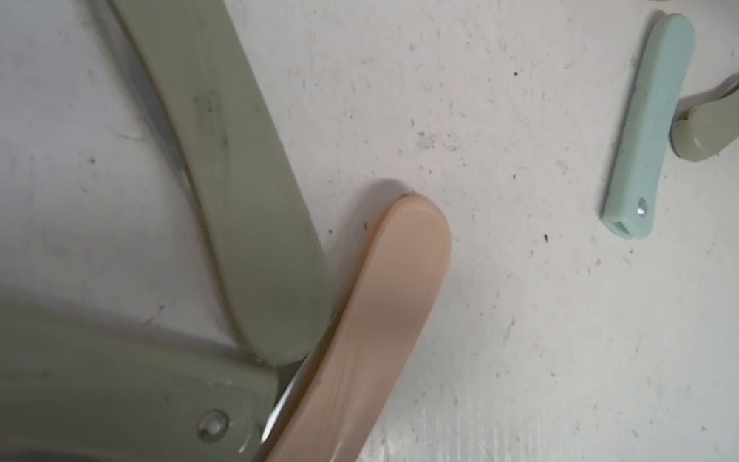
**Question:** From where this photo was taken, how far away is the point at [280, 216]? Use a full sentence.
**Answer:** The distance from the camera to the point at [280, 216] is 0.108 m.

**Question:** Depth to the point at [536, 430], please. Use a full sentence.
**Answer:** The z-distance from the camera to the point at [536, 430] is 0.158 m.

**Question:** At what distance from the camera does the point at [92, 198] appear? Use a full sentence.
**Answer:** The distance between the lens and the point at [92, 198] is 0.097 m.

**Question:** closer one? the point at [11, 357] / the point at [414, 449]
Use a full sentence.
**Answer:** Depth-wise, of the point at [11, 357] and the point at [414, 449], the nearer is the point at [11, 357].

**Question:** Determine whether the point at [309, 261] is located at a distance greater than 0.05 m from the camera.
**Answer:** Yes

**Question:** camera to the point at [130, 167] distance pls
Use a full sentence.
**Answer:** The point at [130, 167] sits 0.100 m from the camera.

